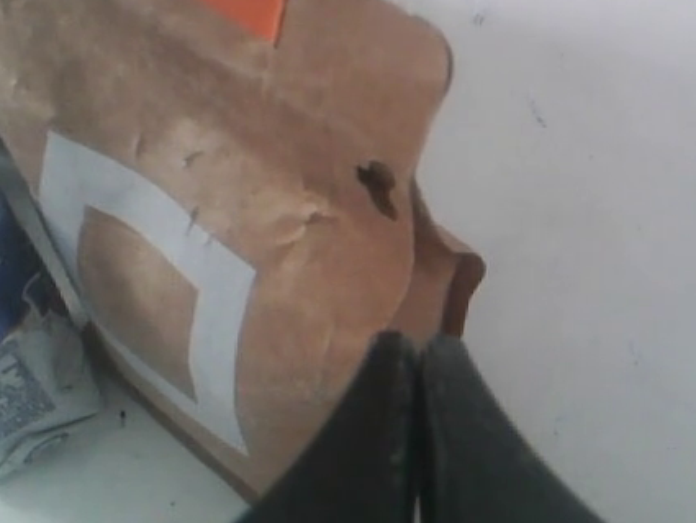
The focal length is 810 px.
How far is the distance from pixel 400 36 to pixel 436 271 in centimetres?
6.0

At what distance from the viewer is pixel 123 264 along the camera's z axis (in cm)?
19.3

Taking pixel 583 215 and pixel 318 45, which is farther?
pixel 583 215

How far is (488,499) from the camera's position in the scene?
0.253 ft

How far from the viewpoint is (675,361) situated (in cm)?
26.9

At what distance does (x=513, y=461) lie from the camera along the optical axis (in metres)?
0.084

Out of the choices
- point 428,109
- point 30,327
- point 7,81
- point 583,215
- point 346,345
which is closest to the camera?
point 428,109

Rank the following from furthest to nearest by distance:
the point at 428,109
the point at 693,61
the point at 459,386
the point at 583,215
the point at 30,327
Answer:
the point at 693,61
the point at 583,215
the point at 30,327
the point at 428,109
the point at 459,386

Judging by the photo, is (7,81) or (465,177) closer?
(7,81)

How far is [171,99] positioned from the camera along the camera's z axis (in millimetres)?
171

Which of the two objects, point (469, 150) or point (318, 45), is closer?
point (318, 45)

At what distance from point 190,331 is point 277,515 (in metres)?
0.113

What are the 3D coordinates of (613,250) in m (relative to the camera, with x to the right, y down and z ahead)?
(0.099, -0.004, 0.295)

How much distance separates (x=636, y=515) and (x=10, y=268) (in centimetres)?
18.7

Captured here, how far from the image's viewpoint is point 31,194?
206 mm

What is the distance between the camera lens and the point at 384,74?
0.404 ft

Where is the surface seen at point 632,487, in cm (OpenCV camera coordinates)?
(8.6, 6.8, 24.8)

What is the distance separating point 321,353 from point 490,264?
0.150 m

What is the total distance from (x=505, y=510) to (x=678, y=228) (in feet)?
0.825

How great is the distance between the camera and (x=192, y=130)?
6.72 inches

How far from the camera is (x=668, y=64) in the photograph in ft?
1.140

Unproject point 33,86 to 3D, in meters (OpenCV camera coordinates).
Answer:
(-0.072, -0.040, 0.189)

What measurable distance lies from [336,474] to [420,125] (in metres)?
0.059
